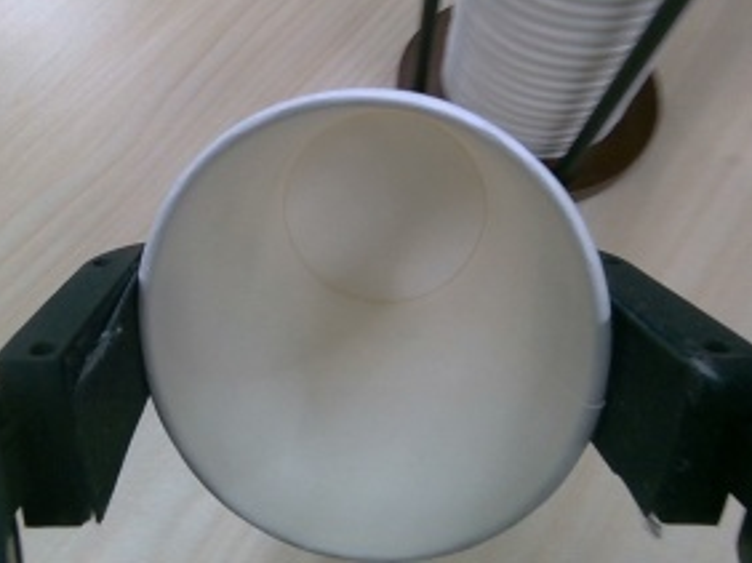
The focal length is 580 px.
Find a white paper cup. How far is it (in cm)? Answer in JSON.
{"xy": [374, 292], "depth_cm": 13.4}
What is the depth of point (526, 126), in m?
0.215
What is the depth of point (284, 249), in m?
0.126
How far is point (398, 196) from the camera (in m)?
0.119
